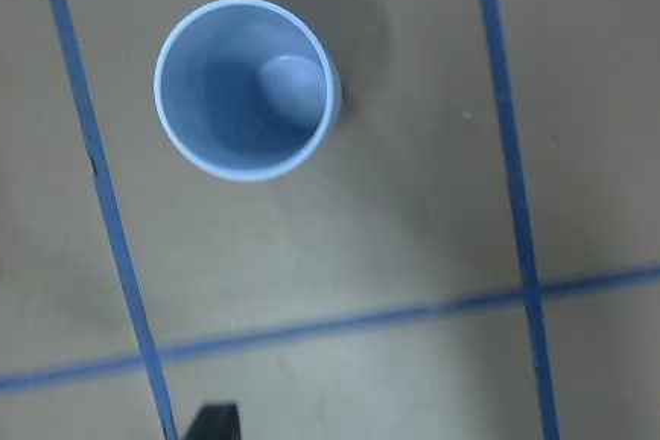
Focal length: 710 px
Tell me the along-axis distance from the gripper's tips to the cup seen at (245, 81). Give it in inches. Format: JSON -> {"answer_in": 10.1}
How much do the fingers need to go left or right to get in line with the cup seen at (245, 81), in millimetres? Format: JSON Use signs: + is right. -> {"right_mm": -104}
